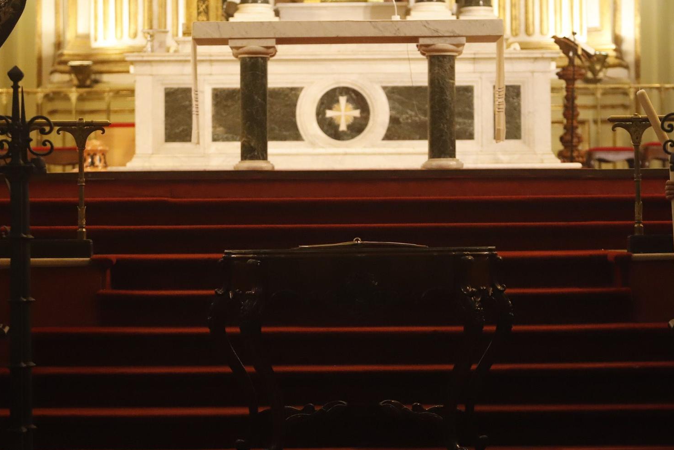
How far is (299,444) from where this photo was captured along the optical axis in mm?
10250

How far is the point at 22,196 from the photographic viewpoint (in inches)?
329

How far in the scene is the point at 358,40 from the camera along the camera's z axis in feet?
59.2

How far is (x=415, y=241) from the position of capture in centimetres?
1313

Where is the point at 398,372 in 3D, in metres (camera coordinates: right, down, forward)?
(0.27, 0.66, 10.75)

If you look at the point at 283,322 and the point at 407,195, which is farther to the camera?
the point at 407,195

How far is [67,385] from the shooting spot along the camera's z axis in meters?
10.9

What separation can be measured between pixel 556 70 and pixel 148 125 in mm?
6241

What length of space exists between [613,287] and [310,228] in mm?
1822

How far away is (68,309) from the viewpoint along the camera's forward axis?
12.0 meters

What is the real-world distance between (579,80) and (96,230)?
1385 centimetres

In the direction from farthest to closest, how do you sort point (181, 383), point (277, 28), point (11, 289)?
point (277, 28)
point (181, 383)
point (11, 289)

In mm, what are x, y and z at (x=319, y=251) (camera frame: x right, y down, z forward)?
(-69, 103, 9254)

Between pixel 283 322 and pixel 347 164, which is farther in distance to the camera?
pixel 347 164

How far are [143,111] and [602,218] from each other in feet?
25.1

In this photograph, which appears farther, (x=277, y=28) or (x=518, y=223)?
(x=277, y=28)

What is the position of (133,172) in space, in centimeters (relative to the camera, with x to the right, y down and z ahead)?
(-131, -34, 1560)

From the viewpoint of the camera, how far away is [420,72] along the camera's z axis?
20.7 meters

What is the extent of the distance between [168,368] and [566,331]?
6.12 ft

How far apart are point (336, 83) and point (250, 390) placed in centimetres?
1115

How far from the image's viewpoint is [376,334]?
11217 millimetres

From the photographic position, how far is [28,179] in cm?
847

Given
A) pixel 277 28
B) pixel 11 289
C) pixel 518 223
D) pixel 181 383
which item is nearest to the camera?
pixel 11 289
